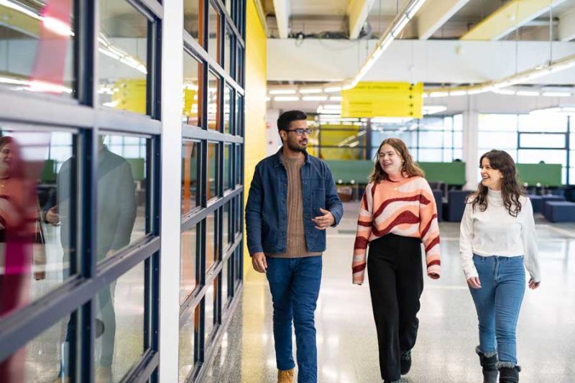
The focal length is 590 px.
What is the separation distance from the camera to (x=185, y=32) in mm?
3373

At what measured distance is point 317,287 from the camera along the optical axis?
3703mm

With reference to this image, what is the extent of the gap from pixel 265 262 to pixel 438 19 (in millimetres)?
8032

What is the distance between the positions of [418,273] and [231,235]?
2.97 meters

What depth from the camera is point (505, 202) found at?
146 inches

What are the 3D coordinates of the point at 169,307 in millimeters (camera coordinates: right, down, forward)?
(-594, 585, 2980)

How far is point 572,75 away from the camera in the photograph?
12805 mm

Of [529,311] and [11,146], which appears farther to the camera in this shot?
[529,311]

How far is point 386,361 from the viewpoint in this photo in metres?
3.65

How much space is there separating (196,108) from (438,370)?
269cm

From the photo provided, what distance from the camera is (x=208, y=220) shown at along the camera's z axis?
4.81 m

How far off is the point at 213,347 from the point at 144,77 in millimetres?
2337

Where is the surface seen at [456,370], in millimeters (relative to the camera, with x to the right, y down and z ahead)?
(1220, 1295, 4293)

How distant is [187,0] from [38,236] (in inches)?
107

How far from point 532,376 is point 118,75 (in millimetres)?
13729

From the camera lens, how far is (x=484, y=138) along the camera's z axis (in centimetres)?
2359

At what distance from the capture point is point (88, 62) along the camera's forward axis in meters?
1.83

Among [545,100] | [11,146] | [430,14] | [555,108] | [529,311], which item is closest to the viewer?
[11,146]

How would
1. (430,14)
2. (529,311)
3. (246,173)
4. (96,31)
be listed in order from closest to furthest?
(96,31), (529,311), (246,173), (430,14)

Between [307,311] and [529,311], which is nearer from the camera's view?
[307,311]

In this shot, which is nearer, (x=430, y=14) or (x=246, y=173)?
(x=246, y=173)

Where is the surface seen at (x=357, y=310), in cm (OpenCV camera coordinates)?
(72, 122, 606)

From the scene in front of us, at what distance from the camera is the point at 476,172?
21.2 metres
